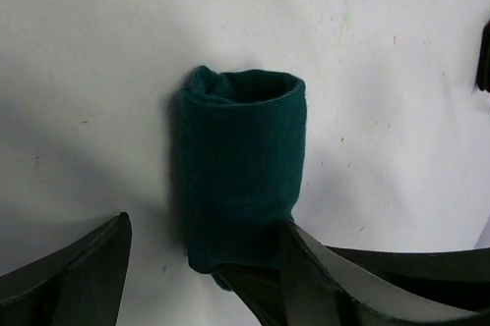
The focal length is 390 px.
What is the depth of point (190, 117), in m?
0.141
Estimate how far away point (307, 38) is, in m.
0.193
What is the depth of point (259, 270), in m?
0.165
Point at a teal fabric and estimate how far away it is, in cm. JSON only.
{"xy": [243, 119], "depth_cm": 13.5}
